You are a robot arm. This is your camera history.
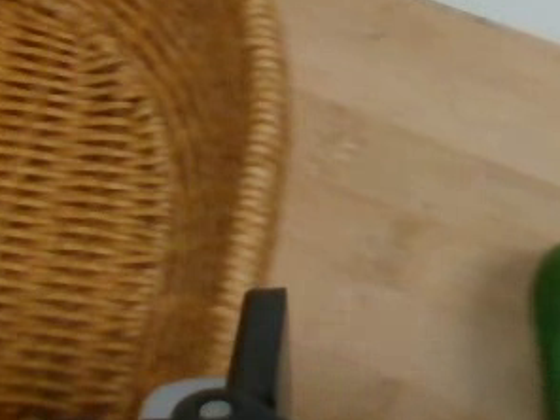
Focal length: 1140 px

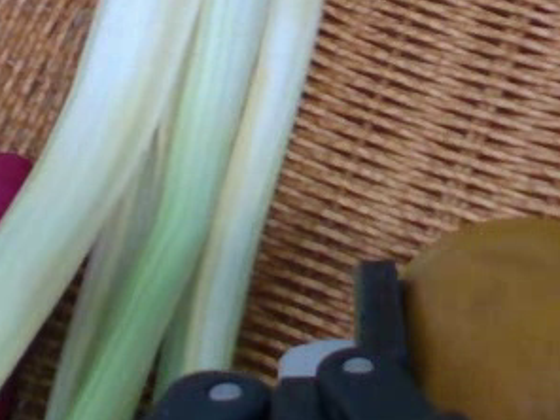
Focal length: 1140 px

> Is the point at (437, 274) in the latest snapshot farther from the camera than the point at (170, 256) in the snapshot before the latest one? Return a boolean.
false
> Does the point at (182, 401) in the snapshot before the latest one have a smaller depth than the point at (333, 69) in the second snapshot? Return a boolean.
true
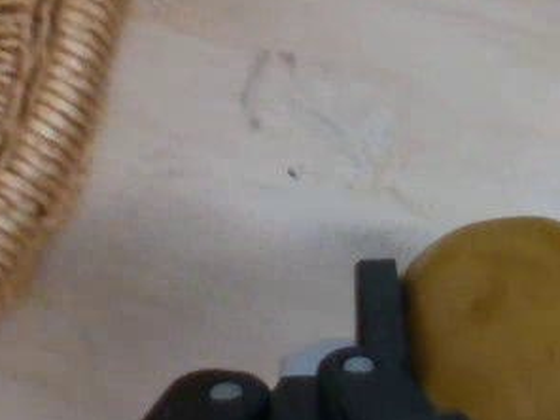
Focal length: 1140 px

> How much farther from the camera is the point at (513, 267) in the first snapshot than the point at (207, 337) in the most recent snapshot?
5.6cm
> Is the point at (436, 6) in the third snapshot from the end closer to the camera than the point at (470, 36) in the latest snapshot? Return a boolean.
false
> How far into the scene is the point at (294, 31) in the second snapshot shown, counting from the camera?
about 31.8cm
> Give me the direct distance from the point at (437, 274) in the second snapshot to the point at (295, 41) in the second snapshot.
about 15.1cm
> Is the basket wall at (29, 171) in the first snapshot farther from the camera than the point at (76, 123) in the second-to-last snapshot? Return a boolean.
true
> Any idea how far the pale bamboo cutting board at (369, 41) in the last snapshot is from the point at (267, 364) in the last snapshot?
about 8.3cm
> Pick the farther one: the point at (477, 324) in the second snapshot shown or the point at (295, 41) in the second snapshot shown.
the point at (295, 41) in the second snapshot shown
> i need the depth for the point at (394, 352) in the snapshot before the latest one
about 15.6cm
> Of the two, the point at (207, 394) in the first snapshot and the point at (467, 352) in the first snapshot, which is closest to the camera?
the point at (207, 394) in the first snapshot
